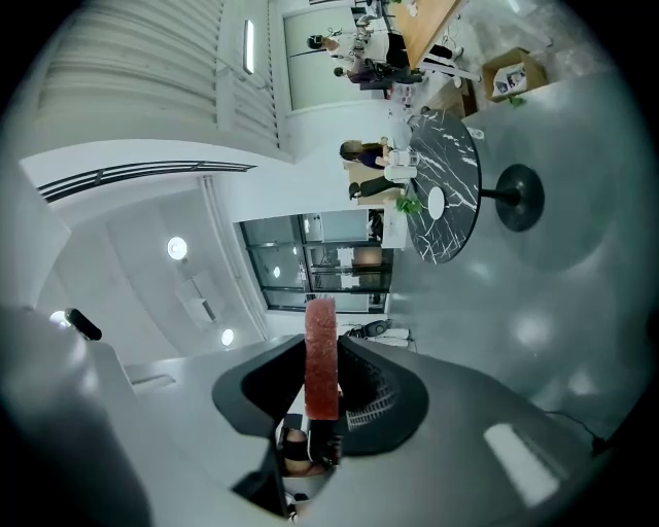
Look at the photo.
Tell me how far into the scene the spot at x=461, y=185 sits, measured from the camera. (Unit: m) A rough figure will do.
0.44m
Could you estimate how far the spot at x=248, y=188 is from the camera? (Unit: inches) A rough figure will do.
143in
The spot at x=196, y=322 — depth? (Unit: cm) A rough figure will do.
343cm
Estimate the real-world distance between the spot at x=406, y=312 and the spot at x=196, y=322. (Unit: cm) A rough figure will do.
542cm
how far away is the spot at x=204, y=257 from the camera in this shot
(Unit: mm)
4277mm
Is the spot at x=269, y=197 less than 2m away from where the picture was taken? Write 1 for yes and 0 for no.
0
